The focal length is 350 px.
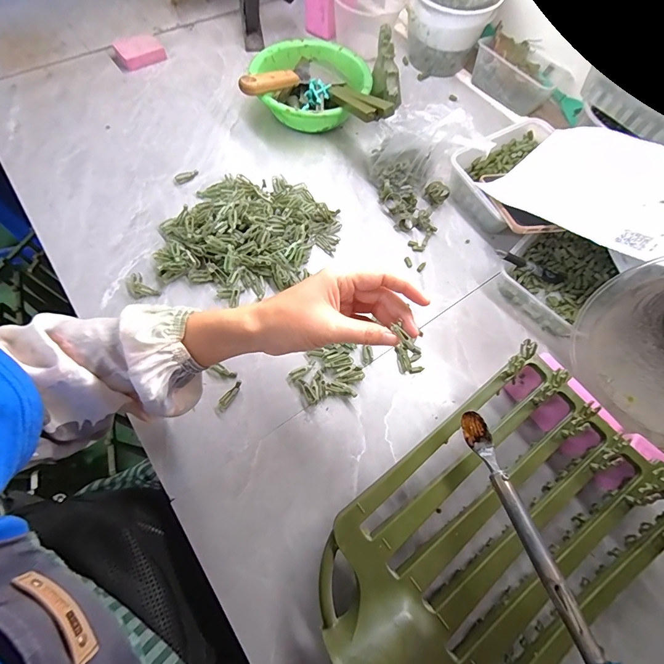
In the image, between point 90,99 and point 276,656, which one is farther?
point 90,99

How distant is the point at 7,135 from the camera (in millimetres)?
575

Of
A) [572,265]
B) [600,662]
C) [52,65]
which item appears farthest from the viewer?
[52,65]

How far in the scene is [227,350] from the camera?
1.006 ft

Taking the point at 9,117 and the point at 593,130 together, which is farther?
the point at 9,117

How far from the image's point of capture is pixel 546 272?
495 millimetres

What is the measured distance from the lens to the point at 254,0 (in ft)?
2.27

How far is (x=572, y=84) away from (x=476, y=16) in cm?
22.5

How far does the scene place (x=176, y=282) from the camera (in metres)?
0.48

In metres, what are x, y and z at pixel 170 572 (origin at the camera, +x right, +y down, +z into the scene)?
(-0.163, 0.243, 0.355)

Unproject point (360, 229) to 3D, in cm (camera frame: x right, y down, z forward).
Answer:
(4.4, -15.8, 53.9)

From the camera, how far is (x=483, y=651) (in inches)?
11.55

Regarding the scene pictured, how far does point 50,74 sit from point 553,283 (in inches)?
37.55

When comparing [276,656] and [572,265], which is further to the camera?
[572,265]

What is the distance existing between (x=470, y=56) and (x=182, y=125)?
580 millimetres

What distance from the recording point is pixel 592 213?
455mm

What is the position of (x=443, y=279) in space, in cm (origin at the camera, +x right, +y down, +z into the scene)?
(16.2, -7.6, 51.2)

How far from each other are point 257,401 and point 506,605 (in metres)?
0.31

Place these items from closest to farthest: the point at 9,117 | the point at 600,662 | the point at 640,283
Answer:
the point at 600,662 → the point at 640,283 → the point at 9,117

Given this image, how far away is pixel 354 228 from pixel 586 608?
500 mm

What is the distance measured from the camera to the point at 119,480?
0.48 m

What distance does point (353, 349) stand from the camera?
17.89 inches

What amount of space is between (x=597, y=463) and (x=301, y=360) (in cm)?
32.6
